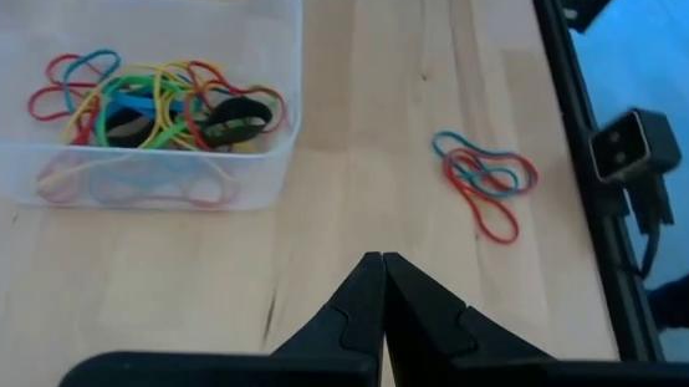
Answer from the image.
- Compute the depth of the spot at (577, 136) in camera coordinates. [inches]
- 13.4 inches.
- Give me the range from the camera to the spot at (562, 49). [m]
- 0.392 metres.
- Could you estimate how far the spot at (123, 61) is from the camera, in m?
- 0.305 metres.
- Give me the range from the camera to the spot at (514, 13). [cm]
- 41.2 centimetres.
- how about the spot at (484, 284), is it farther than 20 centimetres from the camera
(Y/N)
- Y.
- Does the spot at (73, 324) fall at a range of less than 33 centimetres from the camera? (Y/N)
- Y.
